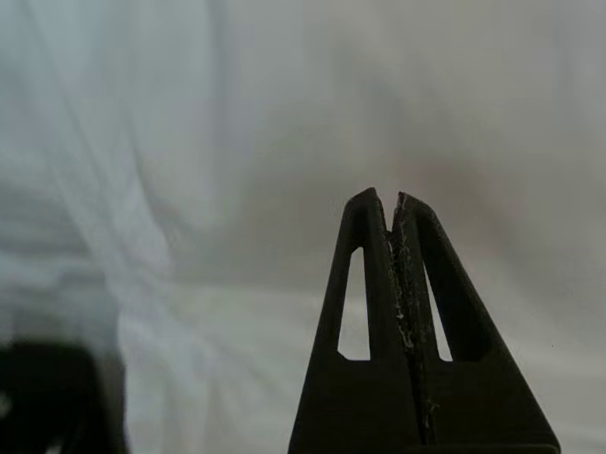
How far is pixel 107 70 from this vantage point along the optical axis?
17.5 centimetres

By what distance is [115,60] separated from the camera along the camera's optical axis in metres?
0.173

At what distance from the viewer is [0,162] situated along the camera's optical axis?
0.223 m

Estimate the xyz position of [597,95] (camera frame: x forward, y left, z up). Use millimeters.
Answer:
(128, -80, 36)

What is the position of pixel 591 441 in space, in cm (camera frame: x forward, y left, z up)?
(23.7, -14.6, -10.9)

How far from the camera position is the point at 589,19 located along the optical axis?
0.122 m

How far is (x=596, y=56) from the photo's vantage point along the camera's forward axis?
124mm

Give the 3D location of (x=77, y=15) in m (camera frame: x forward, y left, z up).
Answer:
(0.175, 0.074, 0.070)

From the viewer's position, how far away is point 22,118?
0.202 meters

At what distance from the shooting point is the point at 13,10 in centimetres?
18.2

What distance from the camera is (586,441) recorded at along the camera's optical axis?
0.772 ft

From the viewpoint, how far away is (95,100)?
0.597 feet
